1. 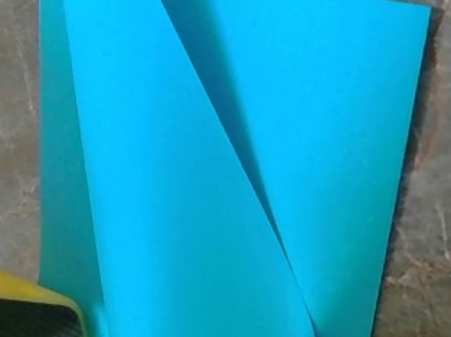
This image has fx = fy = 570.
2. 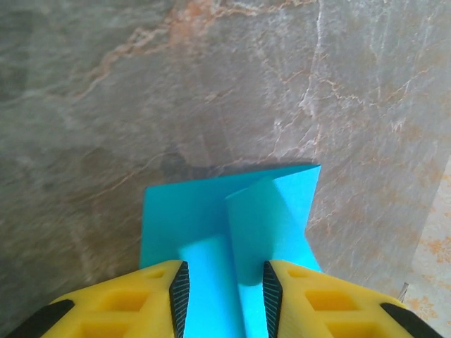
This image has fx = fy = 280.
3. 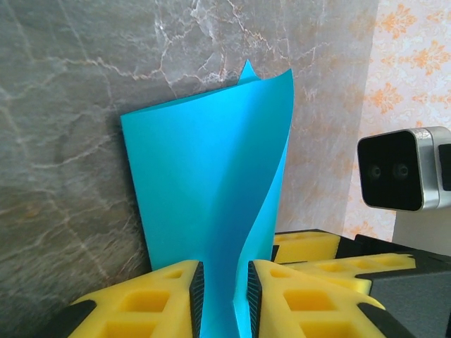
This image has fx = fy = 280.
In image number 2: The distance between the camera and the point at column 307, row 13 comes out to four inches.
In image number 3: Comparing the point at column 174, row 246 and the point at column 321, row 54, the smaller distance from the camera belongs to the point at column 174, row 246.
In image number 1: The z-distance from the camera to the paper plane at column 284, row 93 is three inches.
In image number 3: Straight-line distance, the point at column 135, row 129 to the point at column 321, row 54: eight inches.
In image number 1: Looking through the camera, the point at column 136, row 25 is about four inches away.
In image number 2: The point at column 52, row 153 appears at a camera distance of two inches.
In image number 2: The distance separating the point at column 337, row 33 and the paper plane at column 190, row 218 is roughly four inches.
